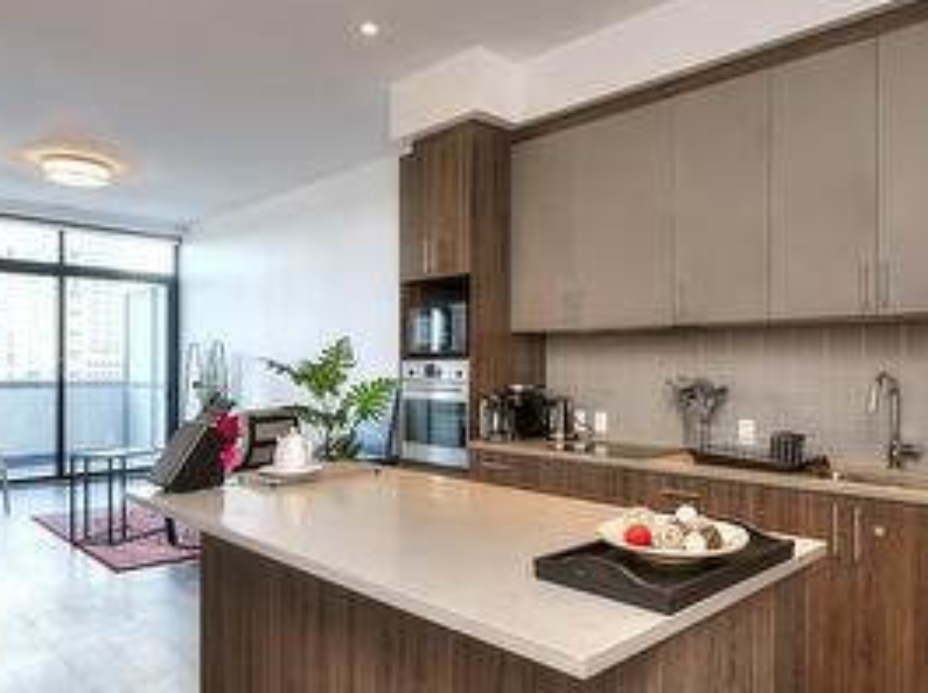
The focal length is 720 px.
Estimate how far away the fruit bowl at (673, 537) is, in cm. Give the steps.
Opposite edges: (599, 535), (750, 533)
Real size ~ 29.1 cm
Apparent size = sqrt((750 - 599)**2 + (535 - 533)**2) = 151 px
Depth = focal length * real size / apparent size = 720 * 29.1 / 151 = 138.8 cm
